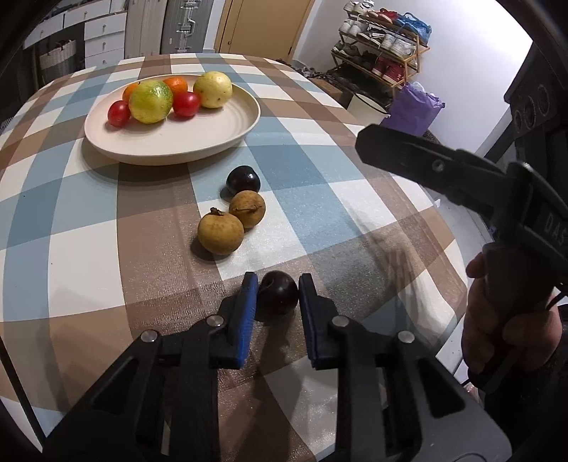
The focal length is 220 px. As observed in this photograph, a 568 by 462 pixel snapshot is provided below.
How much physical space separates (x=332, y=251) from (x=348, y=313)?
56mm

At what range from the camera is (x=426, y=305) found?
0.588 feet

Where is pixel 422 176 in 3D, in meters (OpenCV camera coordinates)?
(0.052, -0.017, 0.065)

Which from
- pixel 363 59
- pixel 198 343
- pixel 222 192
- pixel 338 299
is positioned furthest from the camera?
pixel 363 59

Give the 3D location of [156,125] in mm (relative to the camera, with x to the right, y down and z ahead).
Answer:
(-140, -112, 206)

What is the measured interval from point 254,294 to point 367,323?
0.108 metres

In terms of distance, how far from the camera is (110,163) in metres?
0.168

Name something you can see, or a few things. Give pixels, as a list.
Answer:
- cream plate (199, 142)
- checked tablecloth (89, 220)

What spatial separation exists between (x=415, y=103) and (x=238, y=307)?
1.527 meters

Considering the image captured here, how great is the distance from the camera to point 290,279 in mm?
123

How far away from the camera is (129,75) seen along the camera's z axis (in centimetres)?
28.9

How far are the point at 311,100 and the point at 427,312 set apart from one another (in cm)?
40.6

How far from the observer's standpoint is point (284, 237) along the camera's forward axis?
0.177 metres

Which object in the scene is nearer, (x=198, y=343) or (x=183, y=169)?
(x=198, y=343)

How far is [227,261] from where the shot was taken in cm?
15.1

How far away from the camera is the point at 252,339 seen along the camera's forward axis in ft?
0.407

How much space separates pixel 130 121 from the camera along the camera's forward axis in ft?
0.650

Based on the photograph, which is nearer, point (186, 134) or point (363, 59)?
point (186, 134)
